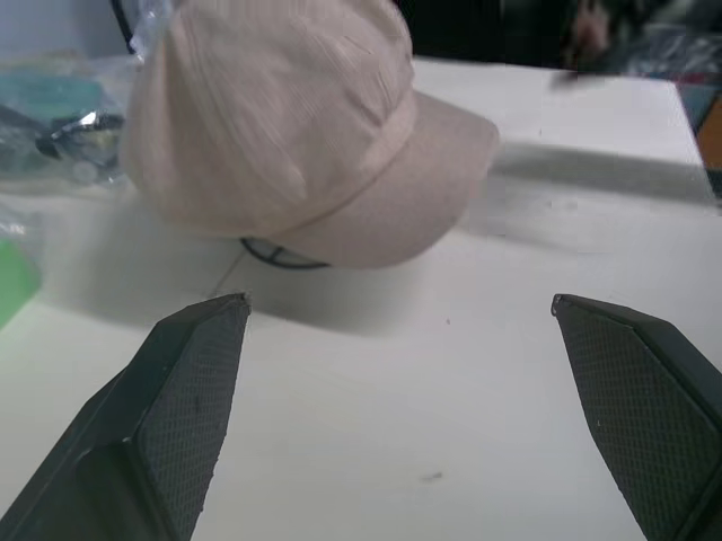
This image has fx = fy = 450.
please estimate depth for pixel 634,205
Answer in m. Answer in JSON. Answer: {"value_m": 0.406}
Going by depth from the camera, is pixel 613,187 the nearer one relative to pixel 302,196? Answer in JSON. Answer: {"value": false}
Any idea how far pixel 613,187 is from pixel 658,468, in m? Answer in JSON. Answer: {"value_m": 0.423}
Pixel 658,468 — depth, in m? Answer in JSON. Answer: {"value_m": 0.067}
